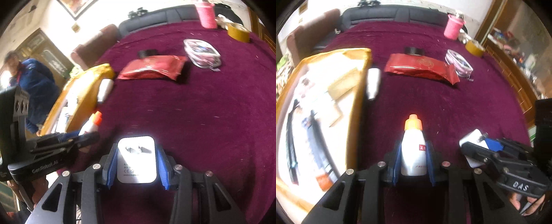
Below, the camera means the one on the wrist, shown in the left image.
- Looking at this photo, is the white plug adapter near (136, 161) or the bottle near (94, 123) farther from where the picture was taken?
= bottle
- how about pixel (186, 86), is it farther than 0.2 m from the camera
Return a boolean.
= false
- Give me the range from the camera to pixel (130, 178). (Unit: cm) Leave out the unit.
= 9.2
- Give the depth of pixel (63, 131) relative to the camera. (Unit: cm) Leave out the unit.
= 23.9
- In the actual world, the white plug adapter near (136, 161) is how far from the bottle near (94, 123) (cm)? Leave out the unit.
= 10.1
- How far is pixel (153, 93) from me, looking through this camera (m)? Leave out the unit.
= 0.195
